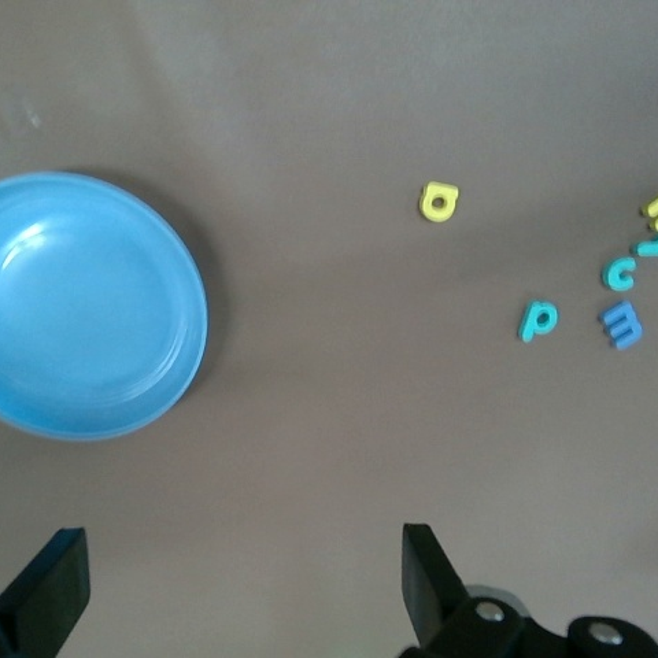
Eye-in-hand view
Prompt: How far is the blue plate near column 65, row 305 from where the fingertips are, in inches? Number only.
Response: 11.3

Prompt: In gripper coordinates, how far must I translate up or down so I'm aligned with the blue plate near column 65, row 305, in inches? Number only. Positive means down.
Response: -2.5

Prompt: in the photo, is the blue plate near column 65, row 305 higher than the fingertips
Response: yes

